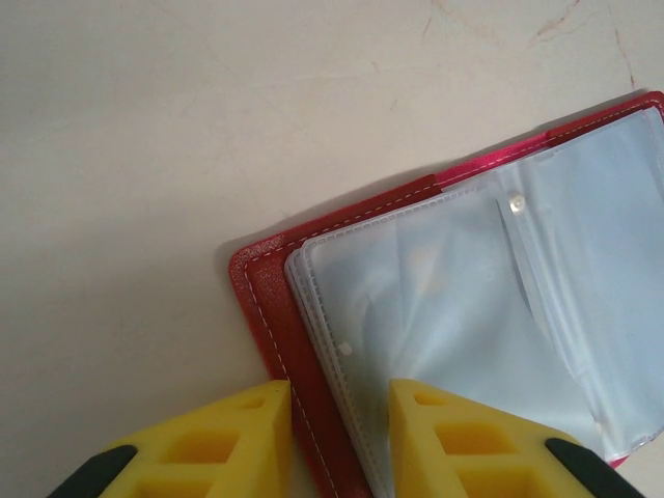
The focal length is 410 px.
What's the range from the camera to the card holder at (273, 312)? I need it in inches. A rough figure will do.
4
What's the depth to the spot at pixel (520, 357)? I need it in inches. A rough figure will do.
5
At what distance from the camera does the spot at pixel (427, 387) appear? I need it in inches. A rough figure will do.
3
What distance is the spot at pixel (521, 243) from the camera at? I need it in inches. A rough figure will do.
5
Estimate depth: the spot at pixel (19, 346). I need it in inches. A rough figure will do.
3
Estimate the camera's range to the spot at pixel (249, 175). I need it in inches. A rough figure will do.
4
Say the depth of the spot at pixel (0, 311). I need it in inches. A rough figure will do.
3
